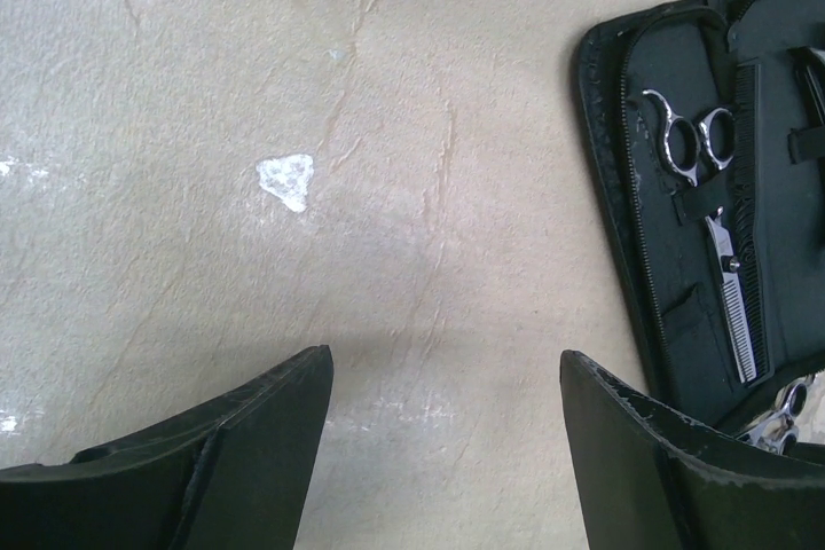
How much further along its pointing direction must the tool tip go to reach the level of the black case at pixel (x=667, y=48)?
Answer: 136 mm more.
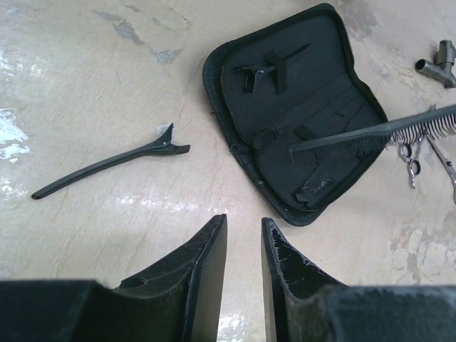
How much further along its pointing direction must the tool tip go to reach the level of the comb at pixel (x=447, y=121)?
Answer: 115 mm more.
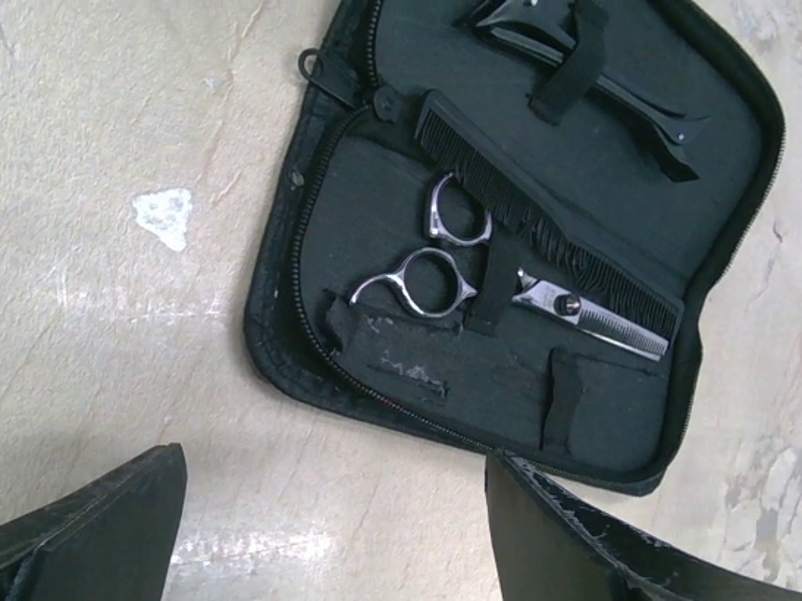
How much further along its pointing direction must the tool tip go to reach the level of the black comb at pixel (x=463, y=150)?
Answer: 114 mm more.
